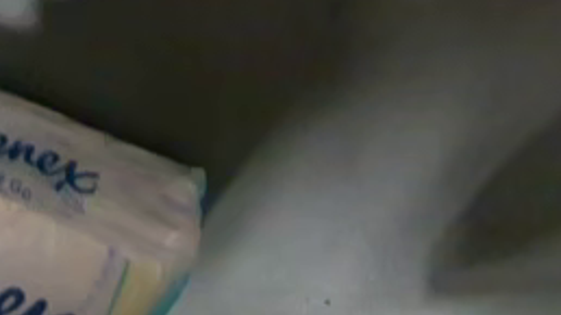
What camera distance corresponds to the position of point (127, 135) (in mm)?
97

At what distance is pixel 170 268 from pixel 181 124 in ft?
0.073

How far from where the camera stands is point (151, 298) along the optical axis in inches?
3.30

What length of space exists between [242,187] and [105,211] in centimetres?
2.7

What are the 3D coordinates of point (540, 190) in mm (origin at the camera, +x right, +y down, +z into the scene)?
(35, 5, 107)

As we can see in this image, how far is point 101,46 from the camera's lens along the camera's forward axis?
0.294 ft

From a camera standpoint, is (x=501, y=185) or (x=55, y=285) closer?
(x=55, y=285)

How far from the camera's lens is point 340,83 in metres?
0.096

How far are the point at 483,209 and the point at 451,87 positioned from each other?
0.83 inches

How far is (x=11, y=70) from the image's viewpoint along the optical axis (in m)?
0.090

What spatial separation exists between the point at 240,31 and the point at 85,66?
0.021 metres

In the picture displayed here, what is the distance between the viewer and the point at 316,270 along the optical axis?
4.48 inches

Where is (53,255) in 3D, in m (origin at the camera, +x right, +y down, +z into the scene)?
(-0.026, 0.011, 0.077)

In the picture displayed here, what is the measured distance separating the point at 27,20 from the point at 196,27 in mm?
22

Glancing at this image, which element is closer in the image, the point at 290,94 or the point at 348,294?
the point at 290,94

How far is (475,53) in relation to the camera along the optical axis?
0.311 ft

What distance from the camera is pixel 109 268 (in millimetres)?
79

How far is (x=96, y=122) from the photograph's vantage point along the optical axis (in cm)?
9.5

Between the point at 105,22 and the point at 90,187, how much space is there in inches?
0.84

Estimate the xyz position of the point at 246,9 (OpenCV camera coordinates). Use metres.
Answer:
(-0.005, -0.018, 0.089)
